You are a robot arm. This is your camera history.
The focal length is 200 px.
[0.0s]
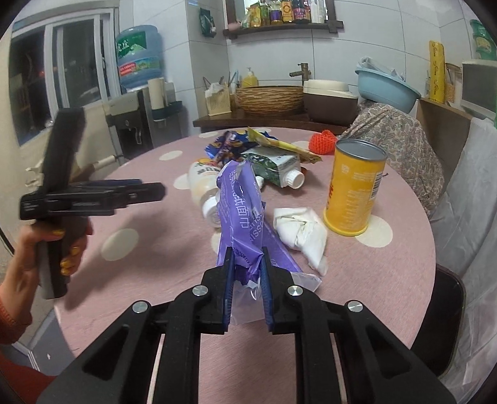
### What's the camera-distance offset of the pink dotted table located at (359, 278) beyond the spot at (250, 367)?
6.0 cm.

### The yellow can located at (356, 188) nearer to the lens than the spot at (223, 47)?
Yes

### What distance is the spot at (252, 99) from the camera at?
Roughly 84.4 cm.

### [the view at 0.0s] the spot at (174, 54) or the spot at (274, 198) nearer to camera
I'd say the spot at (274, 198).

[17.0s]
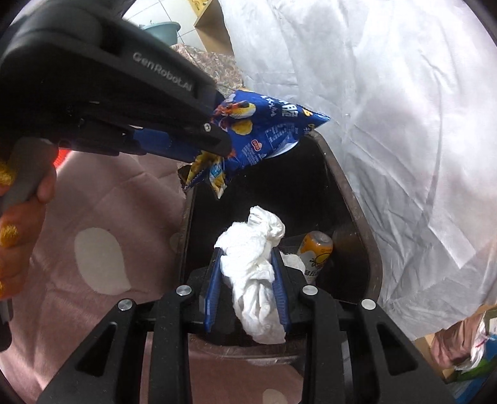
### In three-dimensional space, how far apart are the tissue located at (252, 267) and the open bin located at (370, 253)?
roughly 10.6 cm

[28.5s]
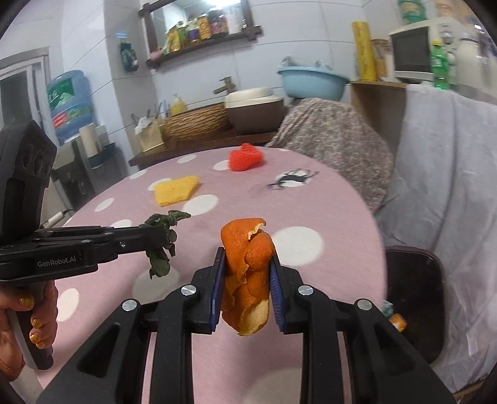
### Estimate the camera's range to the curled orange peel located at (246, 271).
10.4 cm, roughly.

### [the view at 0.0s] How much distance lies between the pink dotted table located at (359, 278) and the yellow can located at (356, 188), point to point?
Estimated: 10.3 cm.

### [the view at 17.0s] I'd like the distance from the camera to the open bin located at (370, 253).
13.8 cm, roughly.

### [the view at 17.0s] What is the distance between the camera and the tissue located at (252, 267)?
About 10.3 cm from the camera.

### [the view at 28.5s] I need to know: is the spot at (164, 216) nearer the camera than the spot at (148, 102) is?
Yes

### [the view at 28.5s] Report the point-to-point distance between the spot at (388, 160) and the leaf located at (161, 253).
Looks like 96.9 cm.

